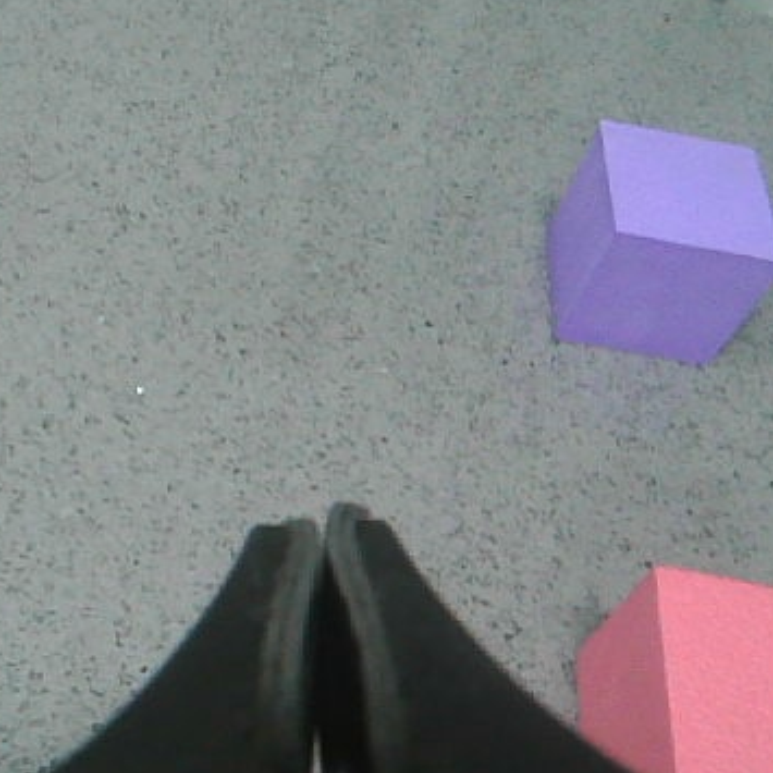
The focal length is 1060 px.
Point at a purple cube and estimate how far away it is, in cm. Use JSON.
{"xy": [667, 247], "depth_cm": 36.5}
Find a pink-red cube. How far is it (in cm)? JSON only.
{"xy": [734, 693], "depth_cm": 26.3}
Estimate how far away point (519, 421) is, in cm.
37.9
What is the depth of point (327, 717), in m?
0.104
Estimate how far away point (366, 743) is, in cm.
8.0
